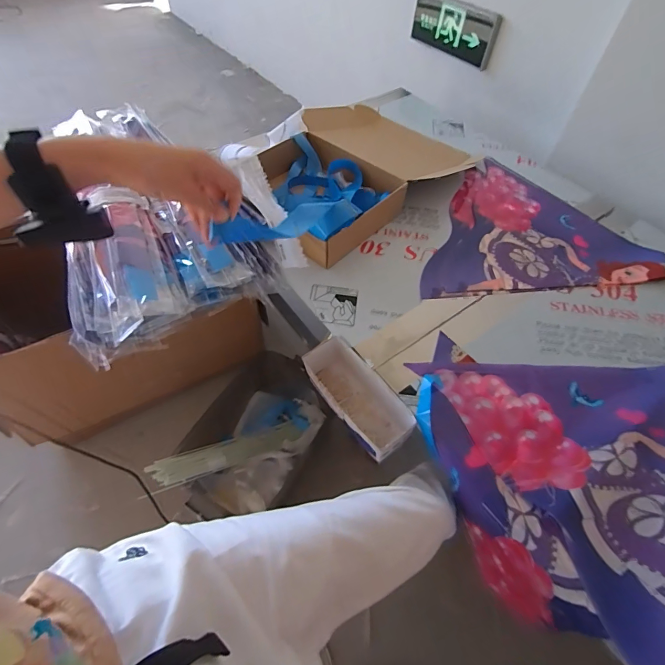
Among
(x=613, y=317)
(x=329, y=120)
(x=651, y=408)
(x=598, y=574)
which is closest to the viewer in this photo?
(x=598, y=574)

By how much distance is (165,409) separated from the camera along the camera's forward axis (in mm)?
1100

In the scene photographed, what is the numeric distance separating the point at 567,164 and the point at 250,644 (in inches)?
53.66

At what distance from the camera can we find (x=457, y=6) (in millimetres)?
1210

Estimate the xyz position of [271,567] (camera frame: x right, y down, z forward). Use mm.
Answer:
(-69, 258, 442)

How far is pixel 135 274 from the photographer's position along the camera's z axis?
68.8 cm

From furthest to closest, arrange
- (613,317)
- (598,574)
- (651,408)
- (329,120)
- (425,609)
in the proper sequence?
(329,120) > (425,609) > (613,317) > (651,408) > (598,574)

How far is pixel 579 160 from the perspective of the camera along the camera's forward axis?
44.05 inches

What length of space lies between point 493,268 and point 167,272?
0.664m

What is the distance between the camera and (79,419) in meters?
0.916

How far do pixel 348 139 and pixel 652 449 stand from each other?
94.1cm

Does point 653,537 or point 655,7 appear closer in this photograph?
point 653,537

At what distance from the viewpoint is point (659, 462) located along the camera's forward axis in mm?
586

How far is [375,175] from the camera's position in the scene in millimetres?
898

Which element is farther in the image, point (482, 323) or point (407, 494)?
point (482, 323)

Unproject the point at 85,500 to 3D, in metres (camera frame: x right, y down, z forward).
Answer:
(-0.615, 0.413, 0.978)

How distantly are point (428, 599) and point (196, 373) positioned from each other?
29.26 inches

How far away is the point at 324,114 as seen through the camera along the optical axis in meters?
1.040

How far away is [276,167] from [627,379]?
86.8cm

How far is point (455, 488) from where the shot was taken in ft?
1.968

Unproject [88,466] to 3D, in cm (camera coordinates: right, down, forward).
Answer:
(-63.8, 34.4, 102.3)

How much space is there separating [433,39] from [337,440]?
1398 mm

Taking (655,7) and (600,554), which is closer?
(600,554)
